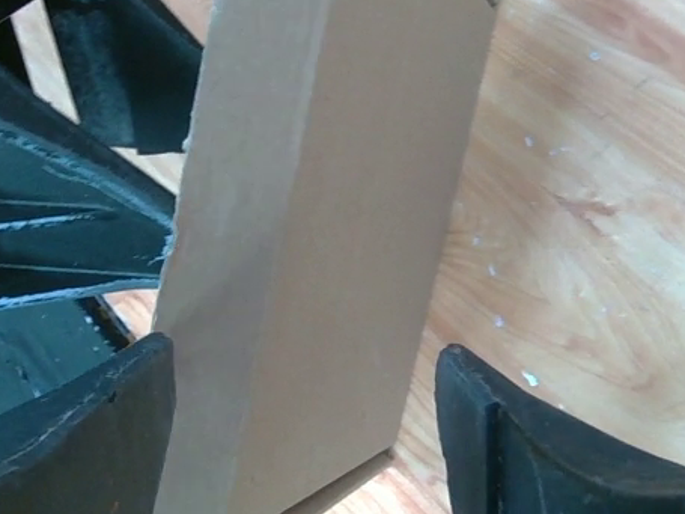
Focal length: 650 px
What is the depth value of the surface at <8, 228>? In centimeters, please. That's 16.0 cm.
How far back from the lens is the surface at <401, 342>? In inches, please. Somewhere near 10.3 in.
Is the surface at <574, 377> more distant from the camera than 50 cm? Nope
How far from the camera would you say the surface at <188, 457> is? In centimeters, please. The surface at <188, 457> sits about 16.1 cm away.
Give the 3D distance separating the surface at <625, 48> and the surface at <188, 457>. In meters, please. About 0.215 m apart.
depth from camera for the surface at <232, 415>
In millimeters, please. The camera is 162 mm from the surface at <232, 415>.
